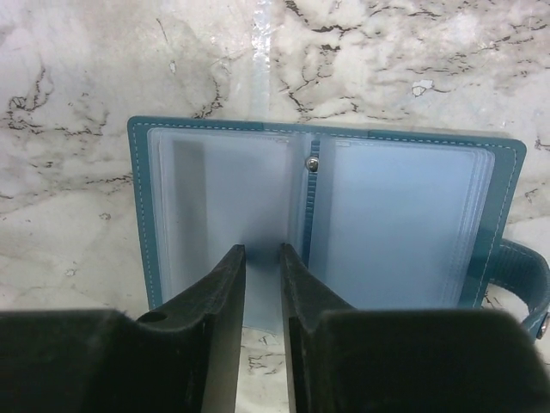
| fingertips → the card holder located at column 392, row 218 | 0.057 m |
